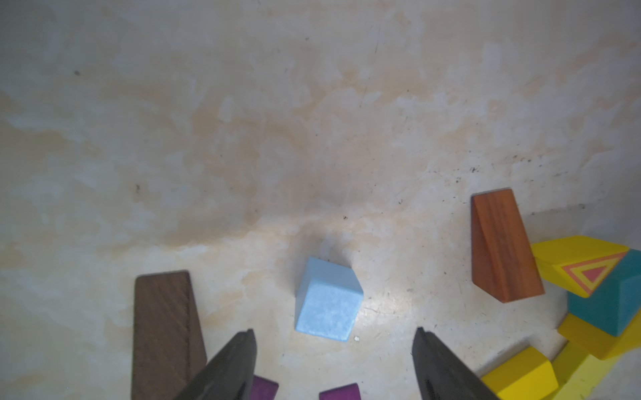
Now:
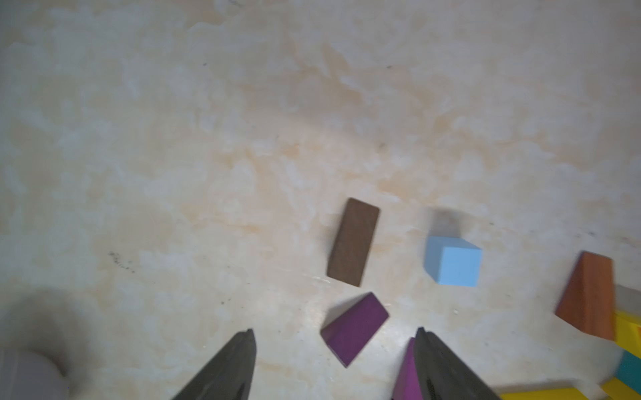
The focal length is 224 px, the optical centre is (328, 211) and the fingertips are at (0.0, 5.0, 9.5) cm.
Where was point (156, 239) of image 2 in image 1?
out of view
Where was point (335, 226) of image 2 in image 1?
[133, 324]
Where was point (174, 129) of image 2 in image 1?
out of view
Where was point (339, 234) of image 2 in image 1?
[136, 337]
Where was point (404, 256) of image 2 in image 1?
[256, 310]
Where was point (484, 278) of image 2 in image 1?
[371, 284]
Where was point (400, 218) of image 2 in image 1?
[223, 269]
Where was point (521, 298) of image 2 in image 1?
[426, 284]
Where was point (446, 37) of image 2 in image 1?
out of view
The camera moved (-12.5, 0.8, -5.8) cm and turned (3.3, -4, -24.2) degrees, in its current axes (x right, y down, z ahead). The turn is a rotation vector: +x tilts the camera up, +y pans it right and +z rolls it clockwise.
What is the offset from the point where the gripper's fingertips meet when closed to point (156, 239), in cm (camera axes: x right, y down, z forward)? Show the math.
Same point in image 1: out of view, so can't triangulate
Depth: about 20.2 cm
Right of the camera: about -15.6 cm
Down from the camera: about 2.3 cm
From the fingertips = (right, down, depth) - fingertips = (-15.6, 2.3, 20.2) - (0.0, 5.0, 9.5) = (-15.6, -2.7, 10.7) cm
Would closing now pinch that exact spot? no
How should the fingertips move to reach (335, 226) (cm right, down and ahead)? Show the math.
Same point in image 1: (133, 324)
Lens distortion: small
Without the rotation = (133, 324) rotated by (-3.3, 4, 24.2) degrees = (126, 249)
Shift in x = 126 - 335 = -209 px
Pixels from centre = 126 - 328 = -202 px
Depth = (focal length * move right - pixels from centre * move ahead) / shift = (224 * (-12.5) - (-202) * (-5.8)) / (-209) = (-2800 - 1171.6) / (-209) = -3971.6 / (-209) = 19.0 cm
Right of the camera: about 0.6 cm
Down from the camera: about 1.1 cm
From the fingertips = (right, down, depth) - fingertips = (0.6, 1.1, 19.0) - (0.0, 5.0, 9.5) = (0.6, -3.9, 9.5) cm
Would closing now pinch that exact spot? no
